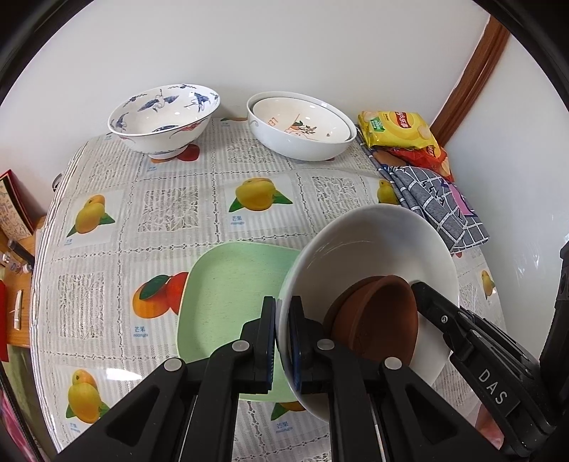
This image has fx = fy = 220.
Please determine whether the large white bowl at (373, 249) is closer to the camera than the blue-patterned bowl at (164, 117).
Yep
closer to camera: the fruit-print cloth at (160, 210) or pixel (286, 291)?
Pixel (286, 291)
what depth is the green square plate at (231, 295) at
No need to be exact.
Approximately 21 centimetres
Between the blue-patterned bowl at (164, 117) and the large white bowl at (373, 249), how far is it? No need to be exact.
Approximately 40 centimetres
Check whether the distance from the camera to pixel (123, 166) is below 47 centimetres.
Yep
